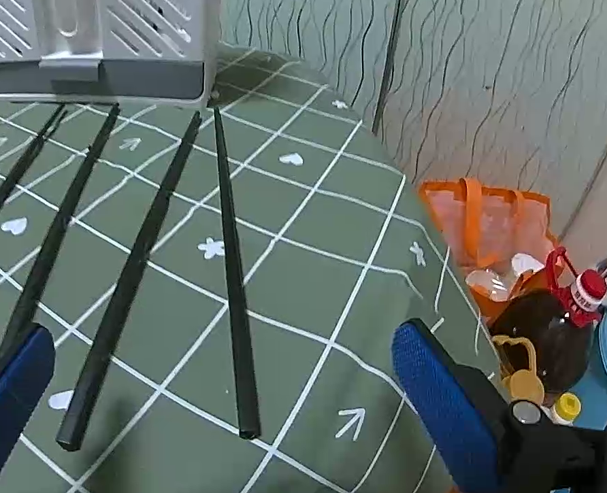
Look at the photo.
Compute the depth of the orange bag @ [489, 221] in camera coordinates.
61 centimeters

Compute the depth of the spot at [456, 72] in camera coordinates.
61 centimeters

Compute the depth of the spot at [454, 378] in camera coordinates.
9 centimeters

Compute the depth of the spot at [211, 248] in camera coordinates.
20 centimeters

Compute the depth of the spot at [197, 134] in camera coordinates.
28 centimeters

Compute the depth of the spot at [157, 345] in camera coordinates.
16 centimeters

